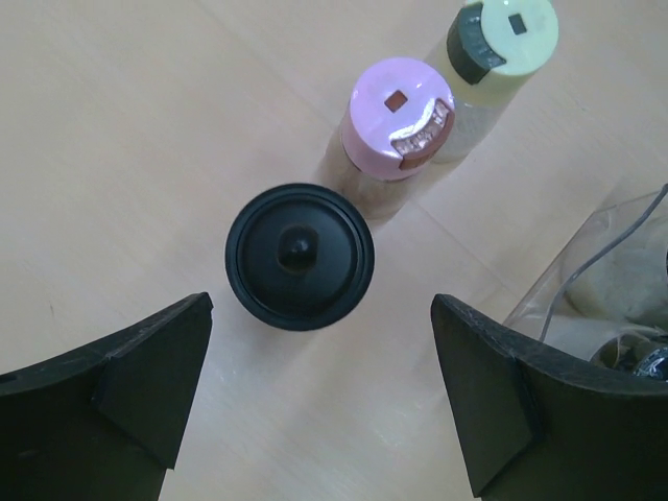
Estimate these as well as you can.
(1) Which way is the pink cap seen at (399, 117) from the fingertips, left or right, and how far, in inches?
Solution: 1.3 inches right, approximately.
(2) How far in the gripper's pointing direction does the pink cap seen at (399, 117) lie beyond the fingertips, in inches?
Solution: Around 2.8 inches to go.
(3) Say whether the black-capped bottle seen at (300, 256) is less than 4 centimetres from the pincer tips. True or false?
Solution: true
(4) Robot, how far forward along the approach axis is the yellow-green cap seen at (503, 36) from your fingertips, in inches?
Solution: 4.1 inches more.
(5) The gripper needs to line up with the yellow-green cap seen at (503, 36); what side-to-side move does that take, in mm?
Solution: 79 millimetres right or so.
